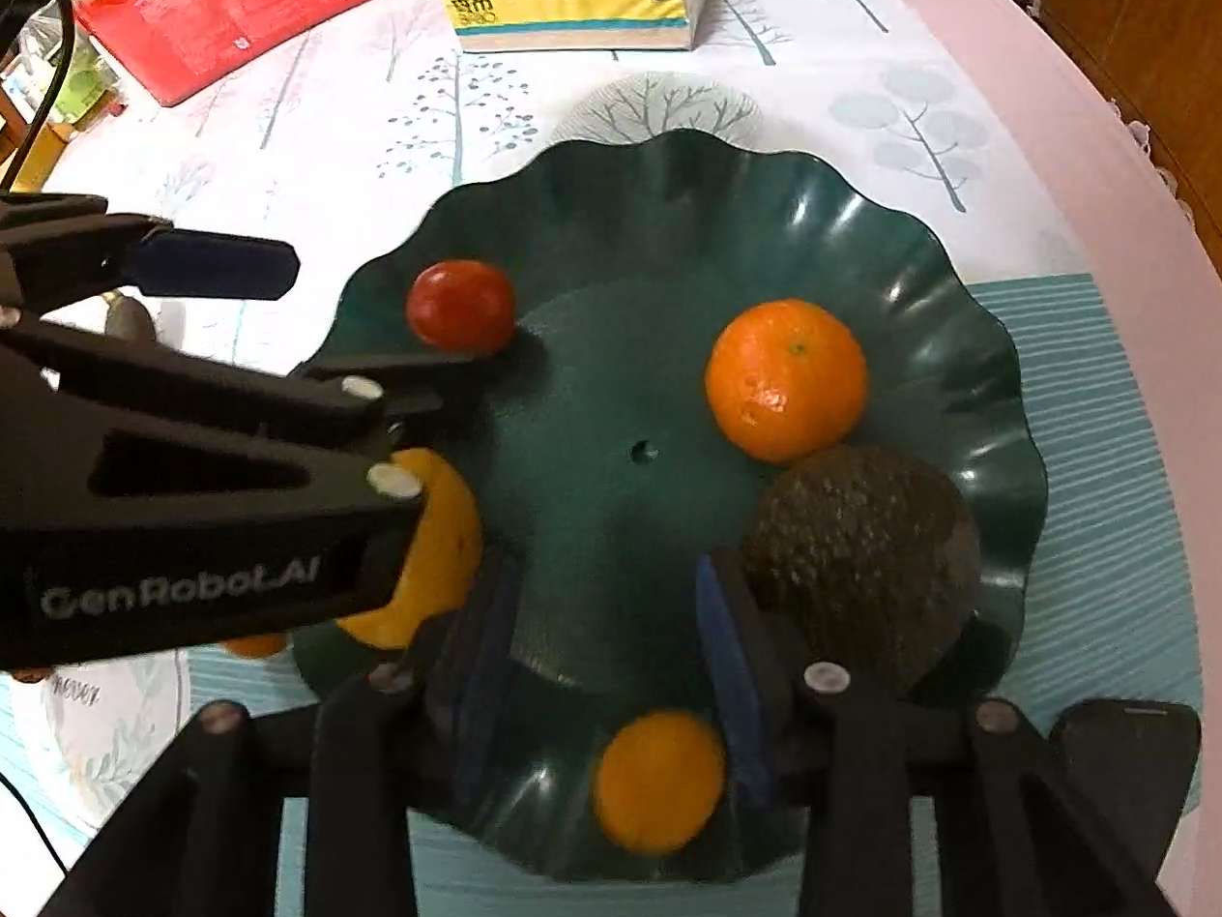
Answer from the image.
- What does the cherry tomato near (460, 307) measure across, in cm? Just the number.
= 3.6
- Quick one: depth of the cherry tomato near (460, 307), in cm? Just the number.
= 18.3
- What's the distance to the yellow citrus fruit near (445, 550) from the camera position, in cm? Just the number.
= 13.9
